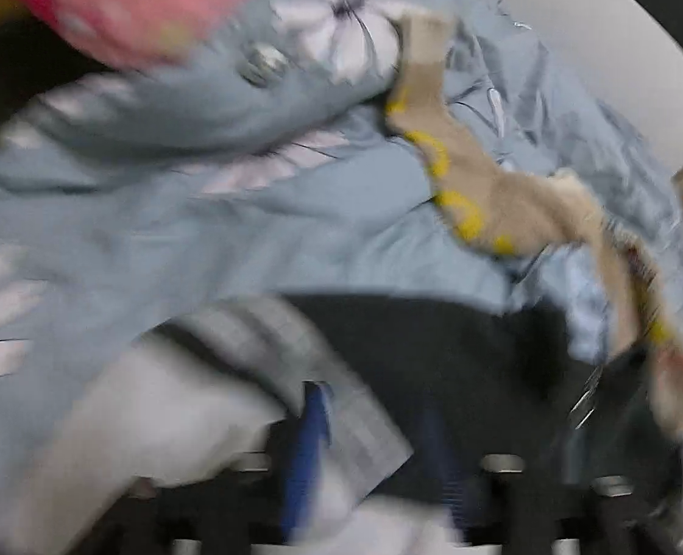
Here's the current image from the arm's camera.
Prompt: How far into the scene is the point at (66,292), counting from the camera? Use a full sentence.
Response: Looking through the camera, the point at (66,292) is about 8.1 inches away.

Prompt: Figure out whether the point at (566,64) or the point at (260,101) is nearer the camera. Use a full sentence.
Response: In this photo, of the point at (260,101) and the point at (566,64), the one closer to the camera is the point at (260,101).

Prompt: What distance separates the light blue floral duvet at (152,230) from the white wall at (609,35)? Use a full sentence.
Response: The distance of the light blue floral duvet at (152,230) from the white wall at (609,35) is about 57.8 inches.

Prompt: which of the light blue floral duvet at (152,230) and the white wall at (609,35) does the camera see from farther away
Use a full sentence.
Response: Depth comparison of the light blue floral duvet at (152,230) and the white wall at (609,35): the farther is the white wall.

